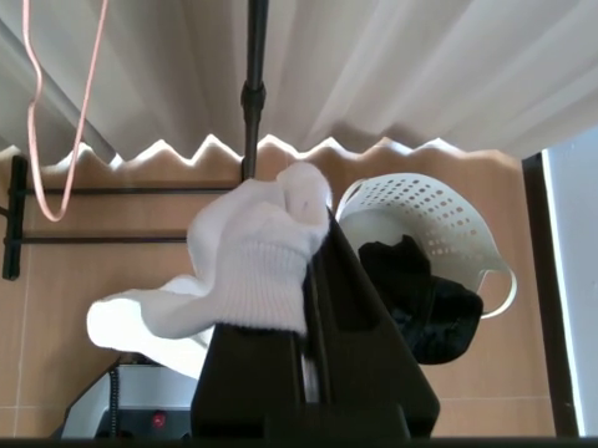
Pixel (x=366, y=164) is how far from the camera? Use feet.
approx. 4.8 ft
I'd like the distance from the camera to pixel (x=33, y=223). Use feet.
approx. 4.1 ft
pixel (x=508, y=51) vs pixel (x=442, y=102), which is further away
pixel (x=442, y=102)
What's the distance between pixel (x=278, y=121) and pixel (x=29, y=95)? Use feet.
approx. 2.2 ft
does the camera sit more than 2.1 ft from pixel (x=29, y=95)
(Y/N)
Y
From this vantage point, how far off is pixel (x=278, y=121)? Use feet.
approx. 4.1 ft
